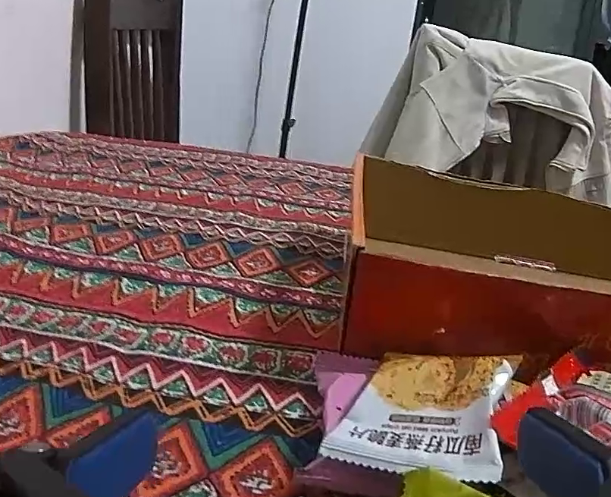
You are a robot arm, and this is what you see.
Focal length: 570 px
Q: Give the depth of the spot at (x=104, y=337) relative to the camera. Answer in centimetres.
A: approximately 28.3 centimetres
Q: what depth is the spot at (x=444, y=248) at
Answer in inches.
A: approximately 18.9 inches
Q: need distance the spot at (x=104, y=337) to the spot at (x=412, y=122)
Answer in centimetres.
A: approximately 102.0 centimetres
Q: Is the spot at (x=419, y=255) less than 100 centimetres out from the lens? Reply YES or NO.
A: YES
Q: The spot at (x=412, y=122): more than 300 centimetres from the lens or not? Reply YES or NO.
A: NO
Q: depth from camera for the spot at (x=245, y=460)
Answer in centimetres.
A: approximately 21.5 centimetres
